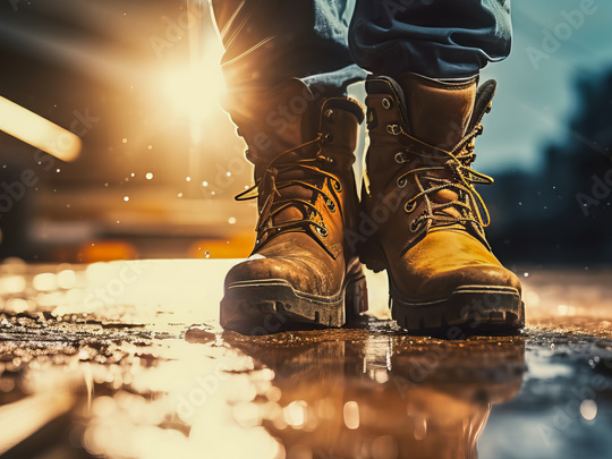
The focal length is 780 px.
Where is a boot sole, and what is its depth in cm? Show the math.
Pixel: (452, 307)
Edges: (366, 266), (523, 324)
Span in the image = sqrt((523 - 366)**2 + (324 - 266)**2) = 167 px
Real span ~ 12.4 cm
Depth = focal length * real span / span in the image = 780 * 12.4 / 167 = 57.9 cm
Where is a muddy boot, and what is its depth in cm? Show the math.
Pixel: (432, 207)
Edges: (407, 74), (457, 337)
Span in the image = sqrt((457 - 407)**2 + (337 - 74)**2) = 268 px
Real span ~ 22.8 cm
Depth = focal length * real span / span in the image = 780 * 22.8 / 268 = 66.4 cm
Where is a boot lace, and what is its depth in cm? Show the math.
Pixel: (443, 178)
Edges: (396, 126), (486, 246)
Span in the image = sqrt((486 - 396)**2 + (246 - 126)**2) = 150 px
Real span ~ 13.1 cm
Depth = focal length * real span / span in the image = 780 * 13.1 / 150 = 68.1 cm
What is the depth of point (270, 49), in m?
0.735
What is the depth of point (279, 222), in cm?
68.4
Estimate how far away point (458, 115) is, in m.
0.663
